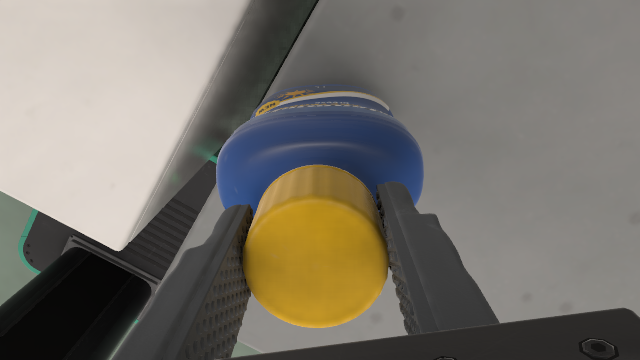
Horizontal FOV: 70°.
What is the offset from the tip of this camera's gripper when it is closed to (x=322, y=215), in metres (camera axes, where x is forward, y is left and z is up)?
(-0.039, -0.002, 0.005)

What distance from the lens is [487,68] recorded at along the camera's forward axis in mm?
410

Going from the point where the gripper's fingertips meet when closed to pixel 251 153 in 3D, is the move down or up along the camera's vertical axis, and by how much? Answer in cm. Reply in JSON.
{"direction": "up", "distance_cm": 2.9}

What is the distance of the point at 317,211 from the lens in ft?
0.477

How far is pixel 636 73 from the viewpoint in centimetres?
40.8

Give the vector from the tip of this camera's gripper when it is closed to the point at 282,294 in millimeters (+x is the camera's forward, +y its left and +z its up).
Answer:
(-31, 12, -22)

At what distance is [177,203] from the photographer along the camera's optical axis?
109.7 centimetres

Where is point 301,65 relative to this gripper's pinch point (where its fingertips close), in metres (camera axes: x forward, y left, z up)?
(0.228, 0.016, 0.119)

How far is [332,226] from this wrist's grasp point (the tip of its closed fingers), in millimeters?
39

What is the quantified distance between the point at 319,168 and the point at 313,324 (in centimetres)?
5.6

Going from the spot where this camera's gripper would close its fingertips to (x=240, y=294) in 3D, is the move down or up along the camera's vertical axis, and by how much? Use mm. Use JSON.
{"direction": "down", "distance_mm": 20}

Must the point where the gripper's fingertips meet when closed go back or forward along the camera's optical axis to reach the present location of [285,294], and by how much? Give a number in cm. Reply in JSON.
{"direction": "back", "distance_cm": 3.1}

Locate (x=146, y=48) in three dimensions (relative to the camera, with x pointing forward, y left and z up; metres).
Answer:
(0.411, 0.155, 0.117)

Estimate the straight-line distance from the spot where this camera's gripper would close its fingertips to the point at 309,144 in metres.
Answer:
0.040

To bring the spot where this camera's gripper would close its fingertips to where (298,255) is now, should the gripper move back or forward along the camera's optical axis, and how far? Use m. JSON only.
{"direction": "back", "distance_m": 0.035}

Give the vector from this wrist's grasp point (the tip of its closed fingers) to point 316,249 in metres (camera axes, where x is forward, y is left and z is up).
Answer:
(-0.036, 0.000, -0.006)

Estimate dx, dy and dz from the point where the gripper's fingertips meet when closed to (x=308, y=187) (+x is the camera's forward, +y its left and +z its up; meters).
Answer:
(-0.033, 0.003, 0.014)

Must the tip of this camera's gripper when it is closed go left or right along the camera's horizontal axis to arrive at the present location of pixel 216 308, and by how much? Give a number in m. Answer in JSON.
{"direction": "left", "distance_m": 0.026}

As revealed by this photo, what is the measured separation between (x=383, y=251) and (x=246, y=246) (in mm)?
44
